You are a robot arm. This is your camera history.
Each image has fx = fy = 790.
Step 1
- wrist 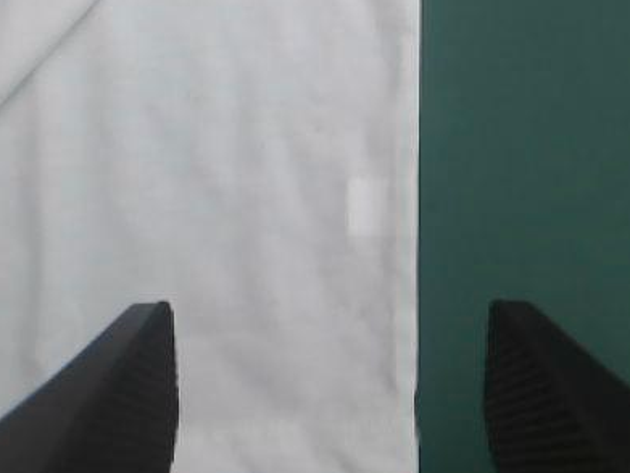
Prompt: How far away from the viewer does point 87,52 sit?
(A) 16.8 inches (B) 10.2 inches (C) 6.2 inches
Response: B

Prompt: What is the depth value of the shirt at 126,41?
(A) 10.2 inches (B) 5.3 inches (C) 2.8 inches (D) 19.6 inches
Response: A

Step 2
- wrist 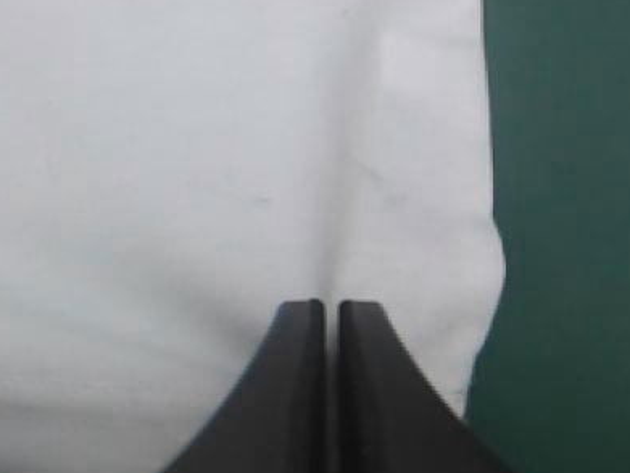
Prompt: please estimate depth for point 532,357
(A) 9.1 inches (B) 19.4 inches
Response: A

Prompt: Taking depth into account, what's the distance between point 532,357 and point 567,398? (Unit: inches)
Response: 0.6 inches

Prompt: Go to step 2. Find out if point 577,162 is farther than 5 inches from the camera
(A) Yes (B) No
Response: A

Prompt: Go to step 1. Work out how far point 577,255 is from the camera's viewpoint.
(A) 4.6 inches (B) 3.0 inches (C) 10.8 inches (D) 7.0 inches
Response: C

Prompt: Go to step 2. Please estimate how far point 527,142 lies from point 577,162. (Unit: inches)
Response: 0.6 inches

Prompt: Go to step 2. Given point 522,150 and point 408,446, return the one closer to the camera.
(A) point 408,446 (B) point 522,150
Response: A

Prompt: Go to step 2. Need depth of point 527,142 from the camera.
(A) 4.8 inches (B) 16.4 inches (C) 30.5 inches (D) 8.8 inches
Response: D

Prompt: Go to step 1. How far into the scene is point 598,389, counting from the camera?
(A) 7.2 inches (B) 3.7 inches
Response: B

